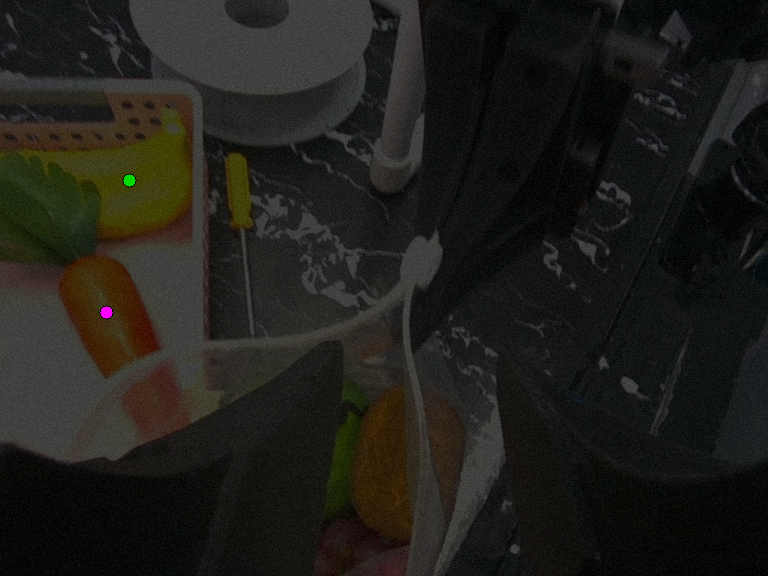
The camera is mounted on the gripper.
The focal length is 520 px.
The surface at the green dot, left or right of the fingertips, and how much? left: 21.5 cm
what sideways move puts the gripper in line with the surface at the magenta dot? left: 20.8 cm
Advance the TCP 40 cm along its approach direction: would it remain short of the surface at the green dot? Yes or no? no
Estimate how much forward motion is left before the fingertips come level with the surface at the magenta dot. 12.5 cm
